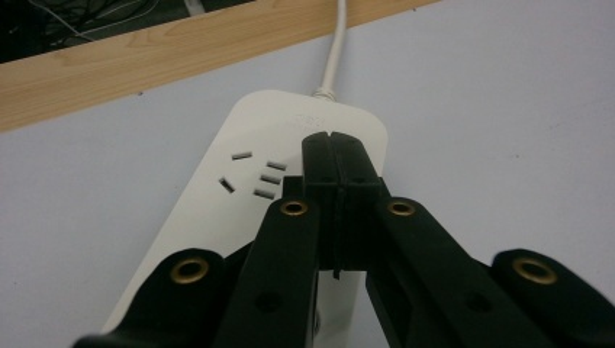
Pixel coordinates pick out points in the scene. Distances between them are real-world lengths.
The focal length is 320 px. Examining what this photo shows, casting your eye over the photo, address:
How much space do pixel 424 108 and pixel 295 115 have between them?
9.5 centimetres

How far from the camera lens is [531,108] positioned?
188 millimetres

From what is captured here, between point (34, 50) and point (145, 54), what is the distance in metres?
1.31

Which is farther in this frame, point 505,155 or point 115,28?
point 115,28

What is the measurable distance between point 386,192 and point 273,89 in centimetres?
12.2

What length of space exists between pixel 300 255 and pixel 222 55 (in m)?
0.21

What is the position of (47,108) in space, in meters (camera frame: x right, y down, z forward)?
(-0.167, -0.042, 0.201)

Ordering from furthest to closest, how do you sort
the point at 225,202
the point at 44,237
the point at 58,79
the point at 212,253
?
the point at 58,79 > the point at 44,237 > the point at 225,202 > the point at 212,253

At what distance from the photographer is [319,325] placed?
0.281ft

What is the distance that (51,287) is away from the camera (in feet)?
0.41

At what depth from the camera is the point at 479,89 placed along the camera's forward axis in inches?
7.76

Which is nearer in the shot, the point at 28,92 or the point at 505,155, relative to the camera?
the point at 505,155

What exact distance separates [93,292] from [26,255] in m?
0.04

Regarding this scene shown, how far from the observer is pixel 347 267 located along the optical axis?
0.280 feet

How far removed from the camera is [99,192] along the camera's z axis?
148 mm

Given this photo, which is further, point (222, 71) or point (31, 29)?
point (31, 29)

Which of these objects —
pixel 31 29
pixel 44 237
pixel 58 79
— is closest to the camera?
pixel 44 237

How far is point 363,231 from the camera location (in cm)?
8.4

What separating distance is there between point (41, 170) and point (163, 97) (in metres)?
0.07

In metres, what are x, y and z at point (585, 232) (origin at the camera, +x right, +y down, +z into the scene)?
(0.128, 0.027, 0.143)

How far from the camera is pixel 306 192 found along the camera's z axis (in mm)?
83

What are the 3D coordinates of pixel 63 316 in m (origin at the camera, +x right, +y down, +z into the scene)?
(-0.092, 0.055, 0.118)

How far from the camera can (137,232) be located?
0.14m
